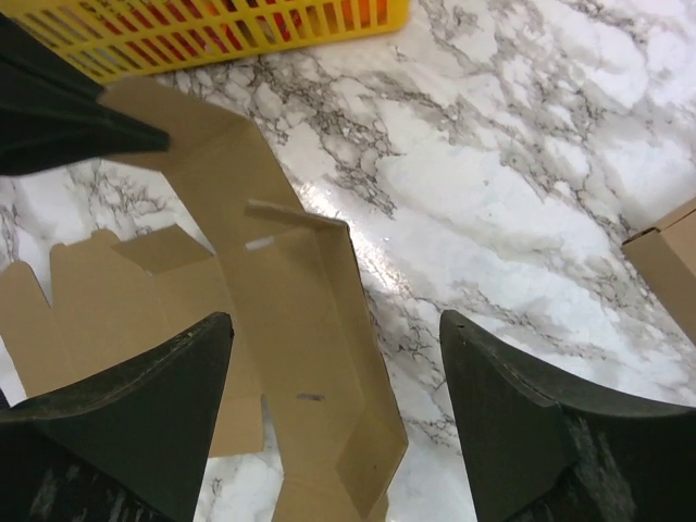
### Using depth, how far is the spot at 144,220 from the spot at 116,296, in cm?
8.1 cm

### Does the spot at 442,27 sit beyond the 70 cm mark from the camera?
no

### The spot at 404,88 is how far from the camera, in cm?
37.9 cm

